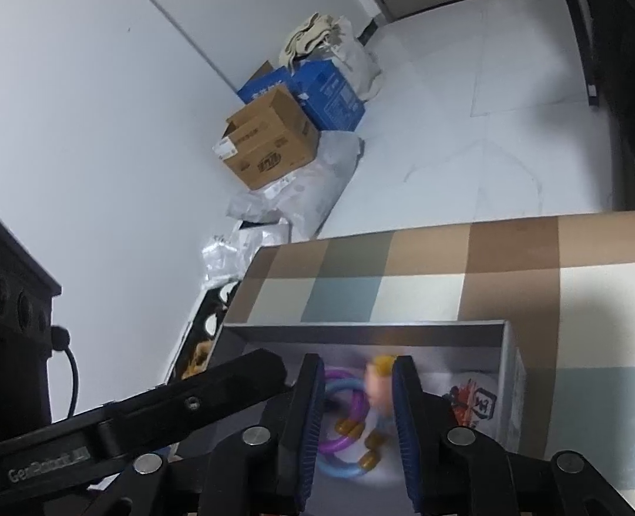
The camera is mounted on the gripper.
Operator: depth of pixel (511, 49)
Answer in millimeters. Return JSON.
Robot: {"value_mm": 1101}
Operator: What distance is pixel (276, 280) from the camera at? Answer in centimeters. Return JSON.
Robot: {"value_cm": 33.8}
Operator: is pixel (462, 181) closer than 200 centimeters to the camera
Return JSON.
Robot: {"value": true}
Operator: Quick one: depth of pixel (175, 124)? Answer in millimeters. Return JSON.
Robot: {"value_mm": 1076}
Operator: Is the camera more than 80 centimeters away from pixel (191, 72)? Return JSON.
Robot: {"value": true}
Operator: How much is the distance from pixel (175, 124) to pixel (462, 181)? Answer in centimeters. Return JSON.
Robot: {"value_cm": 90.3}
